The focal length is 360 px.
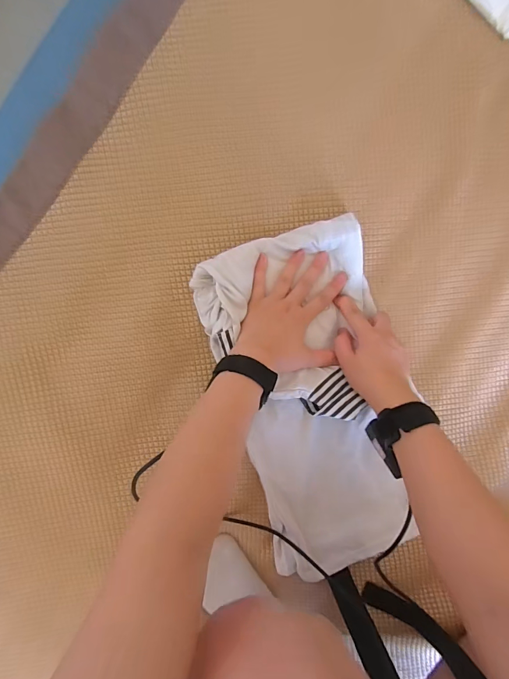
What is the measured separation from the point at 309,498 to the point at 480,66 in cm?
55.8

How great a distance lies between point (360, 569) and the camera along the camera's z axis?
1.619ft

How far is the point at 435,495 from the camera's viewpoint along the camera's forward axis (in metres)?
0.303

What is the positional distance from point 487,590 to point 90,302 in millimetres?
445

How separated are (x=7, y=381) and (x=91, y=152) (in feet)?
0.893

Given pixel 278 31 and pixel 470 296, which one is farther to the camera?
pixel 470 296

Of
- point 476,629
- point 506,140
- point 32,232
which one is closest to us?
point 476,629

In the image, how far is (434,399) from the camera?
0.482 meters

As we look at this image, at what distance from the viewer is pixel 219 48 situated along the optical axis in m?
0.427

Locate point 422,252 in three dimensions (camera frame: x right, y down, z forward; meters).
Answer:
(0.208, -0.105, 0.474)

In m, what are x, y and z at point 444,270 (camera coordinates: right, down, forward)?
(0.239, -0.084, 0.481)

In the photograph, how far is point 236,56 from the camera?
1.416ft

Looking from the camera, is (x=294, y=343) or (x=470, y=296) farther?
(x=470, y=296)

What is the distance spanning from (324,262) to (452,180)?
18.9 cm

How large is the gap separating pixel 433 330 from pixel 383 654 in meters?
0.386

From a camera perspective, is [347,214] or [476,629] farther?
[347,214]

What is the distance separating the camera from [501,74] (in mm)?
473

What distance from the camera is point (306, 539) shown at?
45.3 cm

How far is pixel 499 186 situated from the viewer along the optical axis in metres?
0.481

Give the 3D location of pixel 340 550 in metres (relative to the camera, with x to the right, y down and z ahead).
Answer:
(0.113, 0.278, 0.460)

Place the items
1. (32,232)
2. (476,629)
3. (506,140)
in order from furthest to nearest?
1. (506,140)
2. (32,232)
3. (476,629)

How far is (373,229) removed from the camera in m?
0.464

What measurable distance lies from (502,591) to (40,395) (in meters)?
0.467
